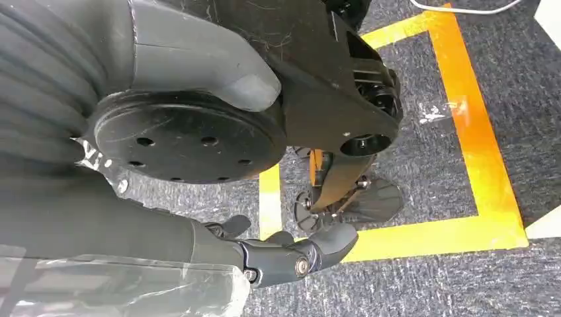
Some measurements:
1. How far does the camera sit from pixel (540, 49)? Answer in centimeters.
59.5 centimeters
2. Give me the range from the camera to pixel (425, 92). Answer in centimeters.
67.2 centimeters
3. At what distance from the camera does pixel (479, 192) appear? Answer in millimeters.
552 millimeters
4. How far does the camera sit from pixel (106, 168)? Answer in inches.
40.8 inches
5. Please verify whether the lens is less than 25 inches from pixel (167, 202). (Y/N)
N
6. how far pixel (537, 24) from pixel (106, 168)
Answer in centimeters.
130.4 centimeters
